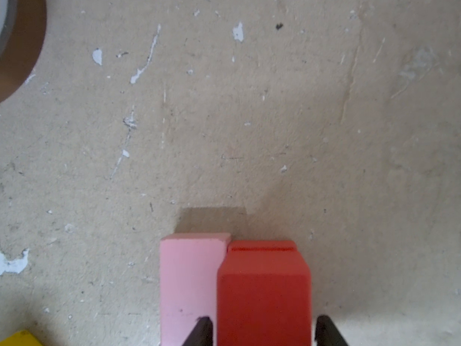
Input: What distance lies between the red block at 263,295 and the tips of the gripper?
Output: 2.7 cm.
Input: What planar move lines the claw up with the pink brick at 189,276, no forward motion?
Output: Left: 3.0 cm; up: 0.7 cm.
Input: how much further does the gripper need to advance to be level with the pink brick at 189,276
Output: 2.0 cm.
